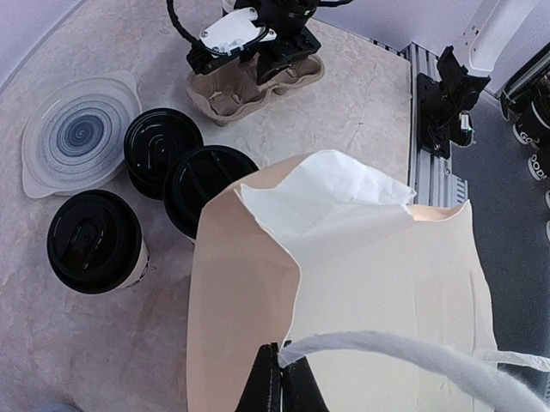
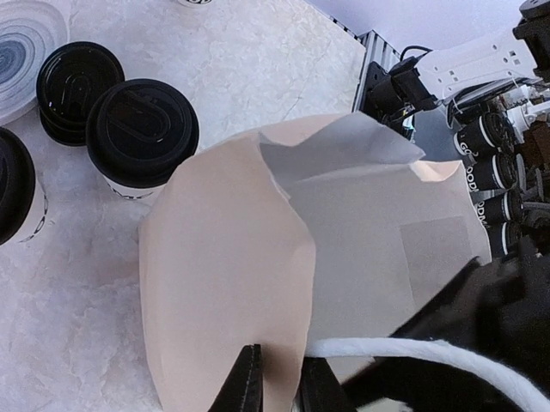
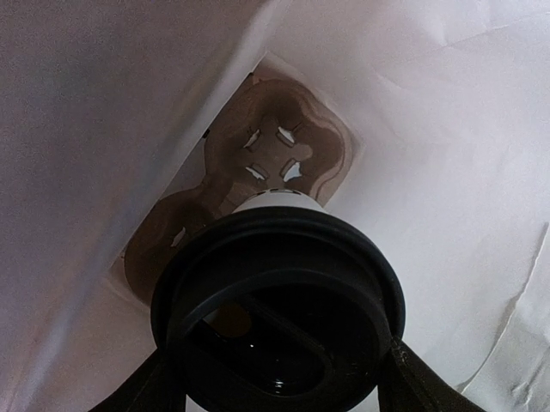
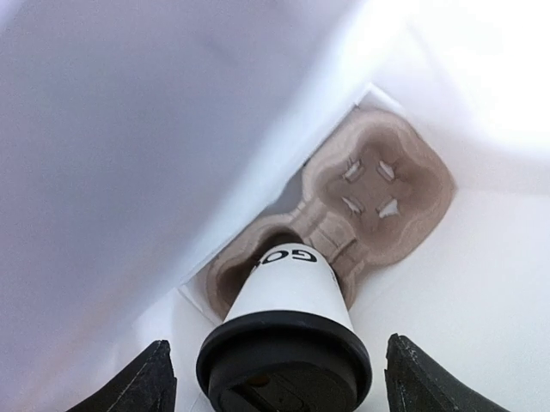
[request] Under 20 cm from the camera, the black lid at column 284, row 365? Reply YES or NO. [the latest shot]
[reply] YES.
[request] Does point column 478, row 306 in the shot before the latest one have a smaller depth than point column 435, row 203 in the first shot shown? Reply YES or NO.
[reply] YES.
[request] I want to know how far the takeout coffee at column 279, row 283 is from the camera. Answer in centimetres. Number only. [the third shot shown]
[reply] 7.4
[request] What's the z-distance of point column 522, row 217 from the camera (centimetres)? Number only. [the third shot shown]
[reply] 21.3
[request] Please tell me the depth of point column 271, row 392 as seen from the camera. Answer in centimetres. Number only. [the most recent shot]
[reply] 9.8
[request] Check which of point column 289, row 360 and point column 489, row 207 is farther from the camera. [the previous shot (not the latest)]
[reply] point column 489, row 207
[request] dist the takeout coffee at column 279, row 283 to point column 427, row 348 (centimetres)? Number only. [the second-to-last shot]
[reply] 21.4
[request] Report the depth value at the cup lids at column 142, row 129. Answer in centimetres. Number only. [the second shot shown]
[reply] 19.6
